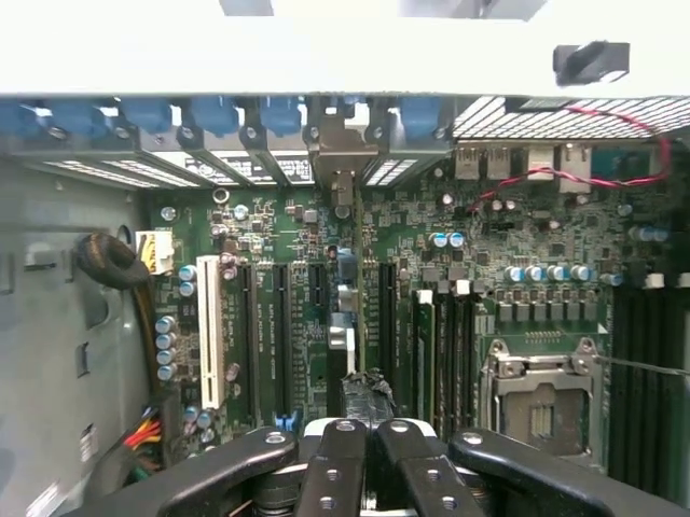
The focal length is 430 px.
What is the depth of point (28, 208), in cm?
15.5
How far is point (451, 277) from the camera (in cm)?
24.9
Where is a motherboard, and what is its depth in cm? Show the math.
Position in the image: (466, 295)
Edge pixels: (157, 293), (611, 311)
Apparent size = √((611 - 157)² + (311 - 293)²) = 454 px
True size ≈ 27.3 cm
Distance from the camera = focal length × true size / apparent size = 430 × 27.3 / 454 = 25.9 cm
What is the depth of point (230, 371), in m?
0.246
